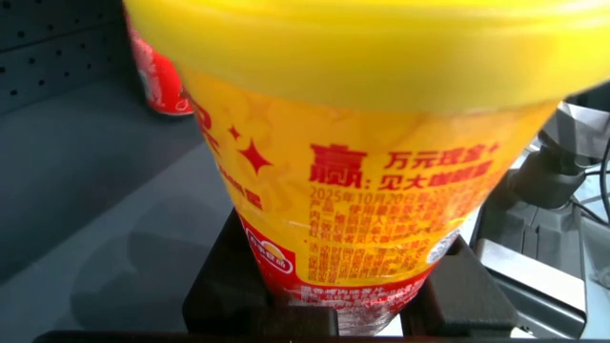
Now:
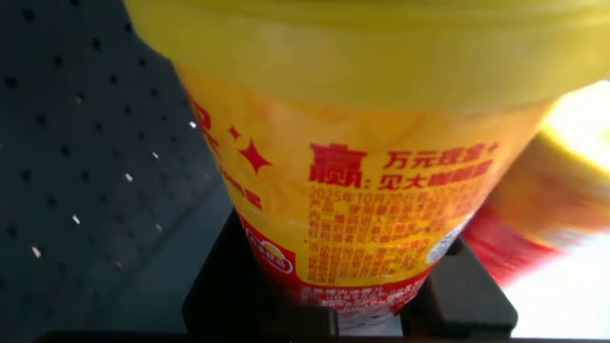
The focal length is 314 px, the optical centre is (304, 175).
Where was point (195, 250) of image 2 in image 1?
[96, 99]
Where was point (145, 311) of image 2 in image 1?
[31, 129]
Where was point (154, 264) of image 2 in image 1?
[51, 100]
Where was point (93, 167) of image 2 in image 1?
out of view
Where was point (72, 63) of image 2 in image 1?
out of view
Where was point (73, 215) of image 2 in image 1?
out of view
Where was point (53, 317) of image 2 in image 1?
out of view
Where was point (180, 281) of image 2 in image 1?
[73, 116]
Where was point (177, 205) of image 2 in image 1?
[86, 55]
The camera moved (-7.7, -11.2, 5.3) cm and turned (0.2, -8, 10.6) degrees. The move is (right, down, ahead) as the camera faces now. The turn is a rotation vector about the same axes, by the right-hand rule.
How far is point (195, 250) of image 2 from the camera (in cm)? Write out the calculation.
Same point in image 1: (96, 99)
Lens distortion: small
Without the rotation = (96, 99) rotated by (-0.2, 8, -10.6) degrees = (145, 139)
Disparity in y = 139 - 250 = -111 px
Pixels from centre = 139 - 175 = -36 px
Depth = (focal length · move down - pixels from centre · move ahead) / disparity = (314 · (-11.2) - (-36) · 5.3) / (-111) = (-3516.8 - (-190.8)) / (-111) = -3326 / (-111) = 30.0 cm
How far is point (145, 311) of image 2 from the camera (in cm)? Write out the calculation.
Same point in image 1: (31, 129)
Lens distortion: small
Without the rotation = (31, 129) rotated by (-0.2, 8, -10.6) degrees = (97, 177)
Disparity in y = 177 - 311 = -134 px
Pixels from centre = 177 - 175 = 2 px
Depth = (focal length · move down - pixels from centre · move ahead) / disparity = (314 · (-11.2) - 2 · 5.3) / (-134) = (-3516.8 - 10.6) / (-134) = -3527.4 / (-134) = 26.3 cm
